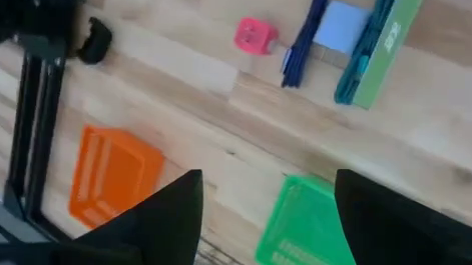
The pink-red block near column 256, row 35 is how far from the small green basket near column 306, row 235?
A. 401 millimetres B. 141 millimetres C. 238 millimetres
C
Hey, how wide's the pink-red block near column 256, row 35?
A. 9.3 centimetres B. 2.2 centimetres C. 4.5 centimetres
C
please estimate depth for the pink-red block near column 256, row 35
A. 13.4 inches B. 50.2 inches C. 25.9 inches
A
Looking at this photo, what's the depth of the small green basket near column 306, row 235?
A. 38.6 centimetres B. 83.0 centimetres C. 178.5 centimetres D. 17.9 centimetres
A
